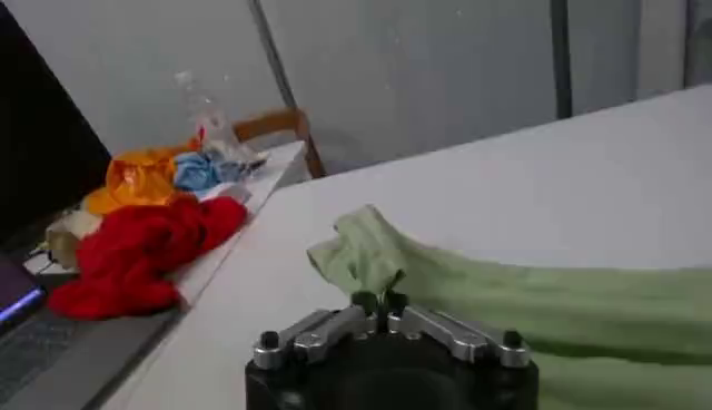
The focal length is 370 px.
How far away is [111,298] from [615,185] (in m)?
0.554

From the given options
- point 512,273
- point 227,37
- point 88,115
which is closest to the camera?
point 512,273

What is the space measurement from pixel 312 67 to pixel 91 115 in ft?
4.235

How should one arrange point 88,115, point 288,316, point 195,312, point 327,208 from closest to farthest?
point 288,316 < point 195,312 < point 327,208 < point 88,115

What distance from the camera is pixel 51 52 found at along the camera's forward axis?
187.5 centimetres

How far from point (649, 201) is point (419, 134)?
153.6 centimetres

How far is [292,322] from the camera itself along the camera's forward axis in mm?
333

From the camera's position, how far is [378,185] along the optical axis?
1.750 ft

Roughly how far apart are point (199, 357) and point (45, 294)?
367 millimetres

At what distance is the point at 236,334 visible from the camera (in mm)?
343

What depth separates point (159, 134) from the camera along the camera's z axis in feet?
6.605

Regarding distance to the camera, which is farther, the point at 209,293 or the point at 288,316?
the point at 209,293

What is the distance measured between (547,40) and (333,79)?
958 millimetres

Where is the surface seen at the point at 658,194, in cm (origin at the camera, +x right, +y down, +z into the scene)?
(27.6, -1.4, 33.4)

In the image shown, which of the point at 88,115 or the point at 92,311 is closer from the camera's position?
the point at 92,311

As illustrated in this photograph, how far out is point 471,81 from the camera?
1.675 metres

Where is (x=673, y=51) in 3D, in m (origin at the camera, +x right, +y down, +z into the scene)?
(1.143, -0.569, 1.319)

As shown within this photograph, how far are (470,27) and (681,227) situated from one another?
1.532 m

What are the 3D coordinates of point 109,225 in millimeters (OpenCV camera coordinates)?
(-332, 21, 488)

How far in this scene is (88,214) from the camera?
0.640 m

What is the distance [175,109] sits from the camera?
193.4 centimetres

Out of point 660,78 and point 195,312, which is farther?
point 660,78

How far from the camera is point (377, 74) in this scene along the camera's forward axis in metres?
1.717
